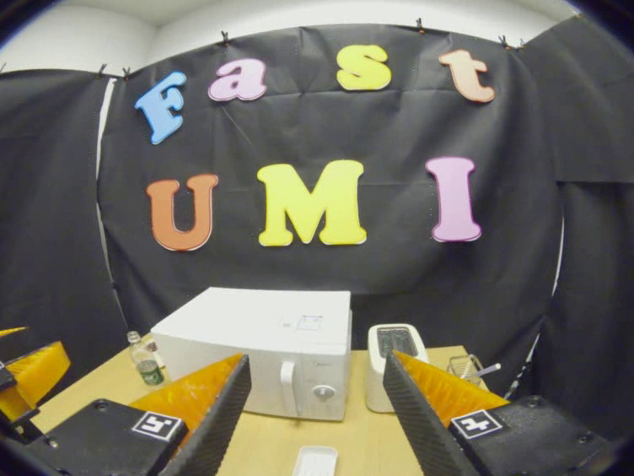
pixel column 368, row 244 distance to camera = 87 cm
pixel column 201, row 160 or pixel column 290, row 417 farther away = pixel column 201, row 160
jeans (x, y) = no jeans in this image
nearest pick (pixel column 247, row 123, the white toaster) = the white toaster
